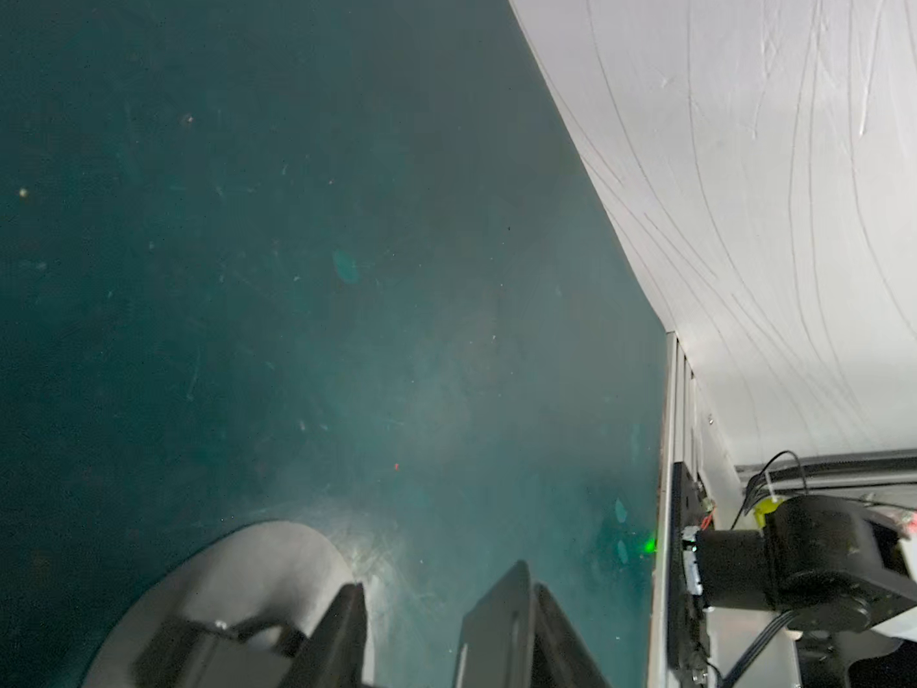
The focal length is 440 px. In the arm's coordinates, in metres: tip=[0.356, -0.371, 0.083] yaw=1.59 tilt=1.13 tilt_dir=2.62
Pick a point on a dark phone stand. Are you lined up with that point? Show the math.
Dark phone stand: pixel (242, 683)
Going straight down, the gripper lands at: (284, 599)
Gap right in the picture: about -0.019 m
Gap up in the picture: about -0.016 m
Picture right, in the arm's axes = (cos(yaw), sin(yaw)) = (cos(1.59), sin(1.59)) = (-0.019, 1.000)
Picture up, in the arm's axes = (-sin(yaw), cos(yaw)) = (-1.000, -0.019)
Move = gap right * picture right + gap up * picture up = -0.019 * (-0.019, 1.000) + (-0.016) * (-1.000, -0.019) = (0.016, -0.019) m
New position = tip + move = (0.356, -0.371) + (0.016, -0.019) = (0.372, -0.390) m
Length of the move = sqrt(0.016^2 + (-0.019)^2) = 0.025 m
Lined up (within 0.02 m)? 0.025 >= 0.02, so no
